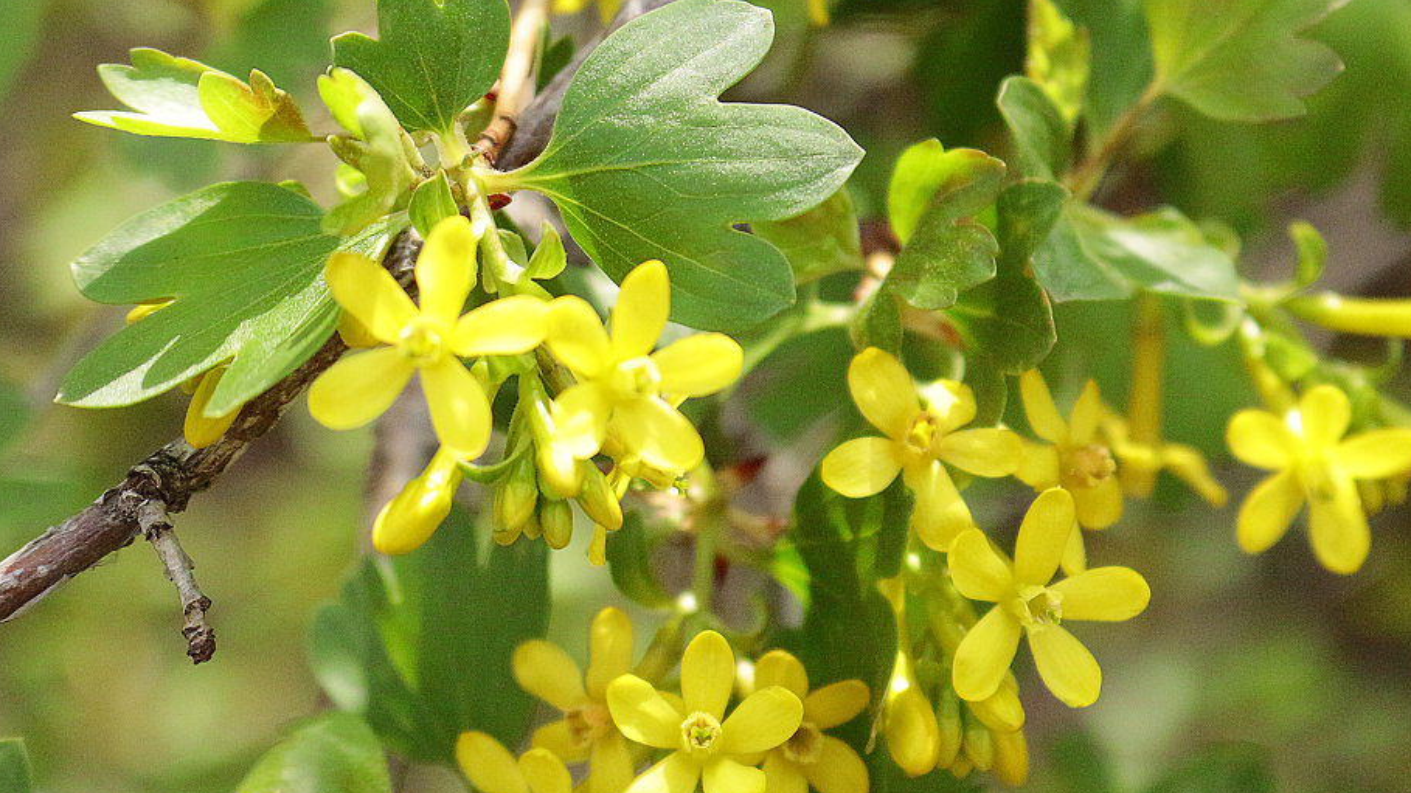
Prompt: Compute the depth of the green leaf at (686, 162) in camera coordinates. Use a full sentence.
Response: Relative to the camera, the green leaf at (686, 162) sits at a depth of 131 millimeters.

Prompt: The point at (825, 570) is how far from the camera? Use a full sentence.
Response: Judging by eye, the point at (825, 570) is 150 millimeters from the camera.

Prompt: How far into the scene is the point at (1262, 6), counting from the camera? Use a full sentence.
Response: The point at (1262, 6) sits 159 millimeters from the camera.

